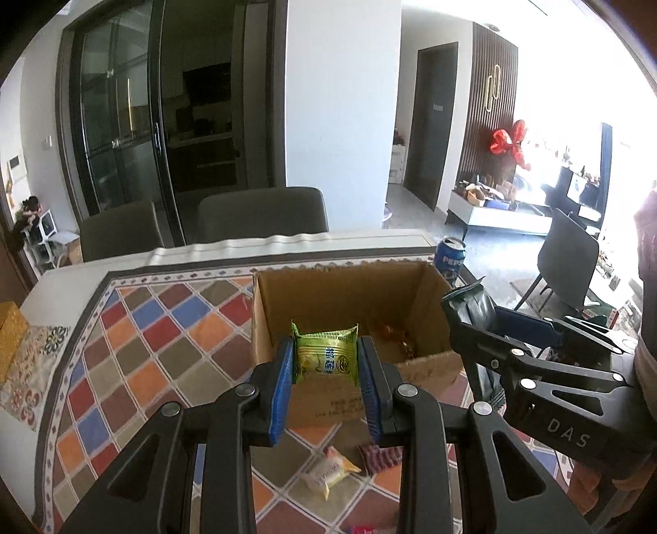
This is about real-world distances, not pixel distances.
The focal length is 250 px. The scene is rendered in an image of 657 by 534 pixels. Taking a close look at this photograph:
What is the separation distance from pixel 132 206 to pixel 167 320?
51.2cm

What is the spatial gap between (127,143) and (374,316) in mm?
3273

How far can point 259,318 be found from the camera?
0.26 metres

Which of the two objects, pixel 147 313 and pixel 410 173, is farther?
pixel 410 173

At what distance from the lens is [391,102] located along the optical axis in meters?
1.08

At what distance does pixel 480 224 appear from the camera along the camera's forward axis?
207.9 cm

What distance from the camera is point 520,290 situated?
5.357 ft

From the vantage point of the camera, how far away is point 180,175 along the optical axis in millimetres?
2739

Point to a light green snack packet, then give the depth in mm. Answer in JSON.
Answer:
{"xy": [327, 356], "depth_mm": 113}

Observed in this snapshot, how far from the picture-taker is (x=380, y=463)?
0.24 m

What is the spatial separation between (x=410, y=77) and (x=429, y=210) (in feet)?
6.33

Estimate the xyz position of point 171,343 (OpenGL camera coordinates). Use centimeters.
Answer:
(-27.1, -11.2, -37.5)

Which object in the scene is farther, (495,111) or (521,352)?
(495,111)

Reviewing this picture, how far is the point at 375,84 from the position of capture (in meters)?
1.00

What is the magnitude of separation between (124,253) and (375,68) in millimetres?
1396

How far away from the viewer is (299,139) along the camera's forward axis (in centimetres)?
114.8

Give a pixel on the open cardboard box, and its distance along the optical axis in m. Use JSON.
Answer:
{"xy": [431, 288], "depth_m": 0.321}

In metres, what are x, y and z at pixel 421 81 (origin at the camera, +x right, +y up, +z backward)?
(1.241, 2.552, -2.330)

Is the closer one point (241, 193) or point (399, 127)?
point (241, 193)

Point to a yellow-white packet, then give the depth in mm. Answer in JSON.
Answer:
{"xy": [331, 473], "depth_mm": 220}
